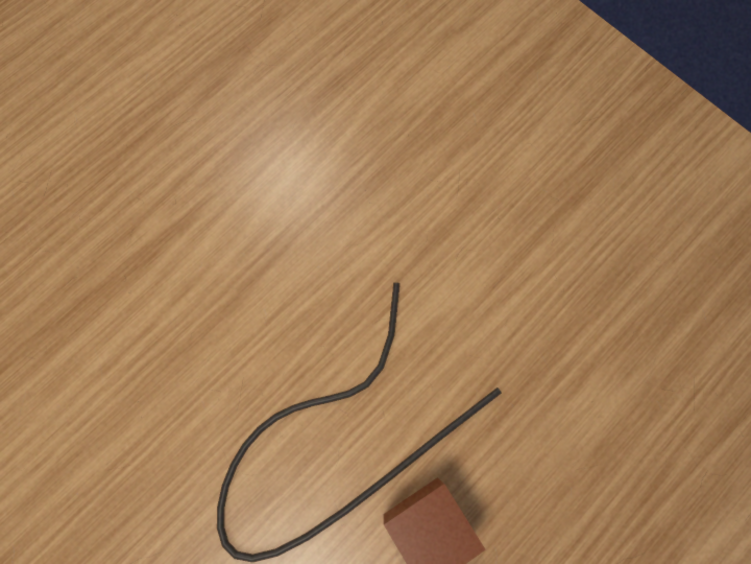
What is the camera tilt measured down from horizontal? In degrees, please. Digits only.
76
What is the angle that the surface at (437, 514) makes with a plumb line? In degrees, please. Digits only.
90
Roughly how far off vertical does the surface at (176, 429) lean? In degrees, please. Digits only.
90
